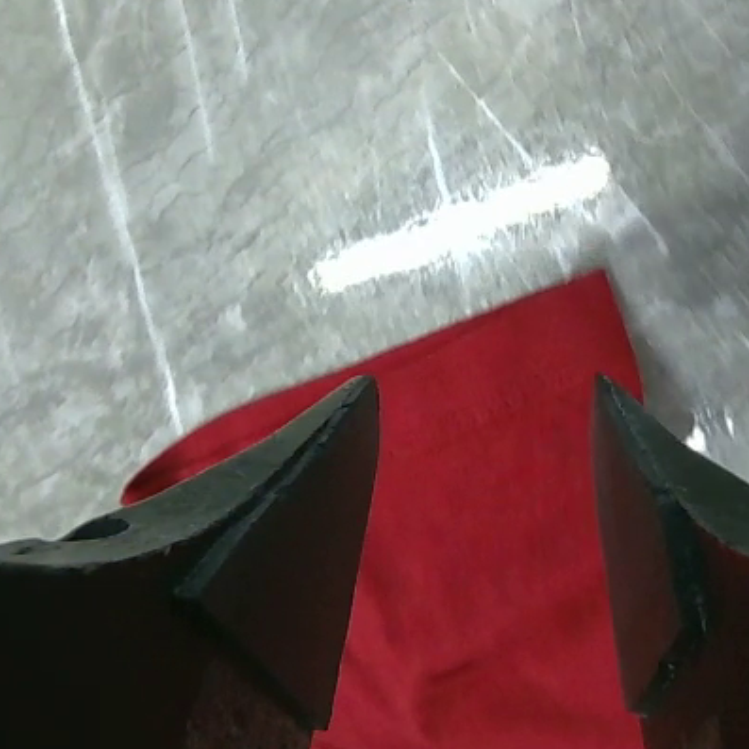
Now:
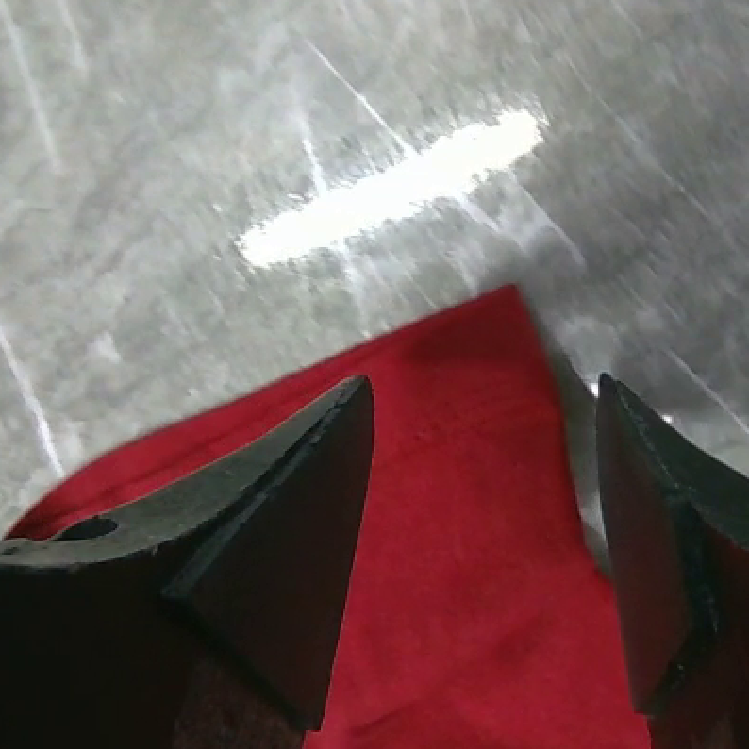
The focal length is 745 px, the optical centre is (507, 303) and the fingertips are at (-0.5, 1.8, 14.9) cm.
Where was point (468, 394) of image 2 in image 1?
[557, 367]
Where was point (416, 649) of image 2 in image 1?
[493, 601]
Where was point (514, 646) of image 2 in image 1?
[580, 608]
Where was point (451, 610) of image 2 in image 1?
[529, 565]
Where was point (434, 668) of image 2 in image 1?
[510, 620]
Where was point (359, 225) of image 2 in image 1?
[470, 213]
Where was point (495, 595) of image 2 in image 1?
[571, 551]
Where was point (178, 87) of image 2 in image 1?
[323, 90]
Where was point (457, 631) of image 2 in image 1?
[534, 584]
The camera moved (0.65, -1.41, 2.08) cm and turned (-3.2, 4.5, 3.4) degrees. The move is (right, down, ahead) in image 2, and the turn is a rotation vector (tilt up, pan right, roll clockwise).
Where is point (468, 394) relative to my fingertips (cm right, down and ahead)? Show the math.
In image 1: (557, 367)
Lens distortion: small
Without the rotation = (557, 367) rotated by (3.2, -4.5, -3.4) degrees = (501, 324)
Shift in y = 324 - 394 = -70 px
Pixels from centre = 324 - 303 = 21 px
Depth = (focal length * move down - pixels from centre * move ahead) / shift = (745 * (-1.41) - 21 * 2.08) / (-70) = (-1050.45 - 43.68) / (-70) = -1094.13 / (-70) = 15.6 cm
Right of the camera = (x - centre x) * depth / focal length = (468 - 507) * 15.6 / 745 = -0.8 cm
Down from the camera = (y - centre y) * depth / focal length = (394 - 303) * 15.6 / 745 = 1.9 cm
From the fingertips = (right, down, depth) - fingertips = (-0.8, 1.9, 15.6) - (-0.5, 1.8, 14.9) = (-0.3, 0.1, 0.7) cm
Between the fingers? yes
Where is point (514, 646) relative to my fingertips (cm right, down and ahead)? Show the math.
In image 1: (580, 608)
Lens distortion: small
Without the rotation = (580, 608) rotated by (3.2, -4.5, -3.4) degrees = (537, 556)
Shift in y = 556 - 646 = -90 px
Pixels from centre = 556 - 303 = 253 px
Depth = (focal length * move down - pixels from centre * move ahead) / shift = (745 * (-1.41) - 253 * 2.08) / (-90) = (-1050.45 - 526.24) / (-90) = -1576.69 / (-90) = 17.5 cm
Right of the camera = (x - centre x) * depth / focal length = (514 - 507) * 17.5 / 745 = 0.2 cm
Down from the camera = (y - centre y) * depth / focal length = (646 - 303) * 17.5 / 745 = 8.1 cm
From the fingertips = (right, down, depth) - fingertips = (0.2, 8.1, 17.5) - (-0.5, 1.8, 14.9) = (0.7, 6.3, 2.6) cm
Between the fingers? no
